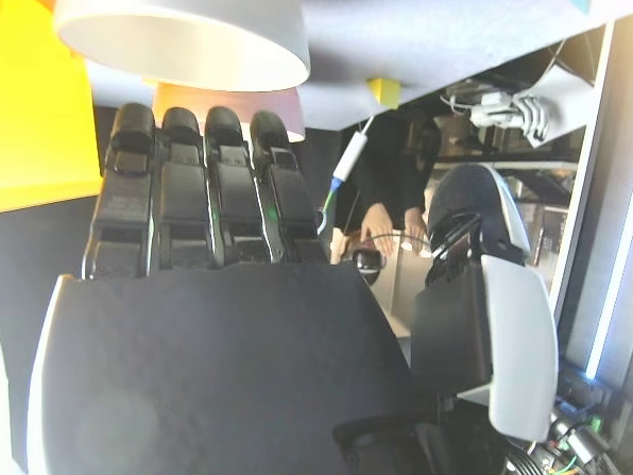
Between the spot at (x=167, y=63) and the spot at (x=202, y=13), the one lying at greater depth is the spot at (x=167, y=63).
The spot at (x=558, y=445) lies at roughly 29.3 centimeters from the camera.
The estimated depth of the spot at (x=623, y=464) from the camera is 28.5 centimeters.
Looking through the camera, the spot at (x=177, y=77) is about 22.0 centimeters away.
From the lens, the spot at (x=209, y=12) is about 11.6 centimeters away.
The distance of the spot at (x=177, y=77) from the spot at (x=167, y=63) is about 1.1 centimeters.
